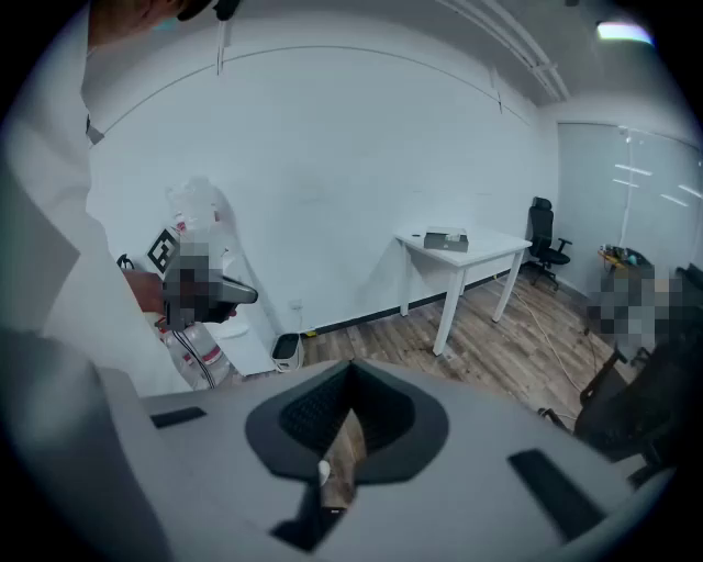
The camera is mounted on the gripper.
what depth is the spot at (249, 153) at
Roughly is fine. ~28 in
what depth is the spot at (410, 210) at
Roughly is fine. ~44 in
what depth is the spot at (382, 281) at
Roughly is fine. ~51 in
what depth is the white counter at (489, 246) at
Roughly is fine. ~32 in
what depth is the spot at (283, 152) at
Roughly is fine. ~30 in
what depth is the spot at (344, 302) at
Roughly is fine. ~51 in
